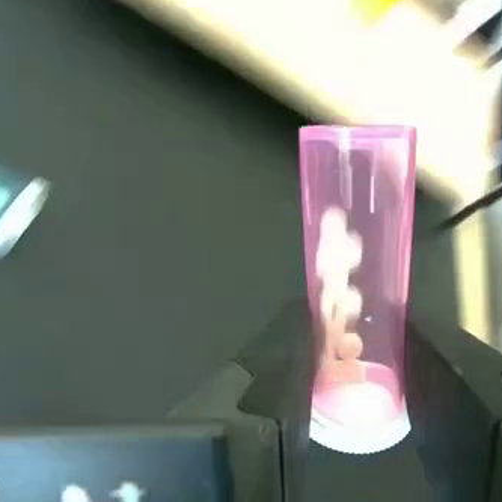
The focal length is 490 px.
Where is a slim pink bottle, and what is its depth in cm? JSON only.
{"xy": [356, 157], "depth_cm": 8.5}
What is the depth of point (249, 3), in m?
0.364
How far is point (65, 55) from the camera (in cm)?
31.7
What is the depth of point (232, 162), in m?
0.353
